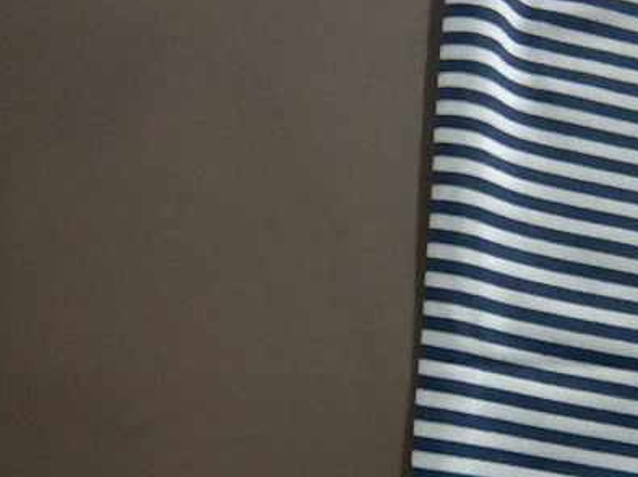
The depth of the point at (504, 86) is 17.0cm.
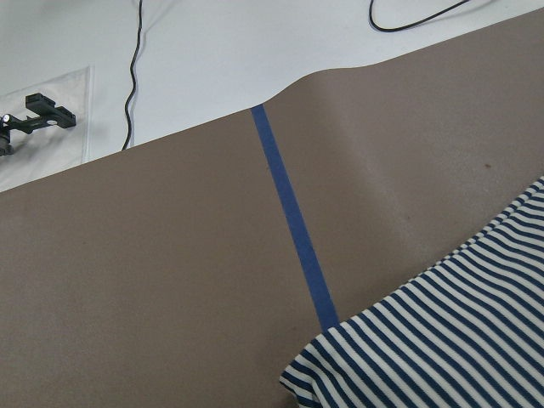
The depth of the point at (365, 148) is 26.7cm.
